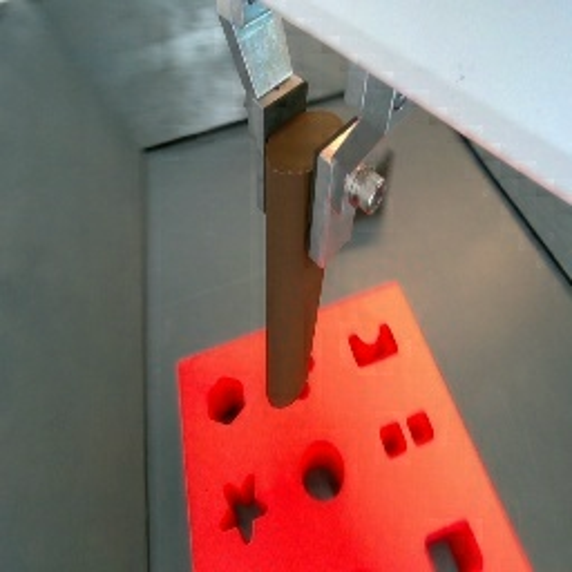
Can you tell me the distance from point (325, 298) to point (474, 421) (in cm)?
18.1

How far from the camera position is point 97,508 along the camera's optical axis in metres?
0.288

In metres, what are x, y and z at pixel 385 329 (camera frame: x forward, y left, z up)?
(0.341, -0.104, -0.030)

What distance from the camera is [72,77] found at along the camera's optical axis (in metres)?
0.524

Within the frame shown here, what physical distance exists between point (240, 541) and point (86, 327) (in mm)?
223

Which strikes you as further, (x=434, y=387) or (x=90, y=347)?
(x=90, y=347)

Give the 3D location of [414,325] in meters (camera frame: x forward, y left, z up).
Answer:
(0.336, -0.130, -0.026)

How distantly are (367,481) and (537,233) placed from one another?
13.65 inches

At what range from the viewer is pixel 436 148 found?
0.534 meters

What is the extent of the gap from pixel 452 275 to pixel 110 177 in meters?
0.461

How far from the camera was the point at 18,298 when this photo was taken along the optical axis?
318 millimetres

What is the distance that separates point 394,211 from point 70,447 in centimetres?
42.3

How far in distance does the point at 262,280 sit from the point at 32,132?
0.308m

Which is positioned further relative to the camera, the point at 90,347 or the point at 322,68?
the point at 322,68

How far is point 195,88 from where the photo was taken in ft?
1.895

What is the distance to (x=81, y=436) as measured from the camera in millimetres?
304

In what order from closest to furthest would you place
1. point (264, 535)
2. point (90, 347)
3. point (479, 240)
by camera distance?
point (264, 535), point (90, 347), point (479, 240)

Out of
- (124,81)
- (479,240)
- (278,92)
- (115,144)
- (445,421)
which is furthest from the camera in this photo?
(124,81)

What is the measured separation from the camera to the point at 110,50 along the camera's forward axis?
555 mm

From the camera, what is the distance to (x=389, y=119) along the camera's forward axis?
95mm

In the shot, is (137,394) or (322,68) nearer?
(137,394)

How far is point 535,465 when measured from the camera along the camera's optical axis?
1.039 ft

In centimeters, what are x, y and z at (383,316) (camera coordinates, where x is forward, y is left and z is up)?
(34.3, -10.2, -2.0)
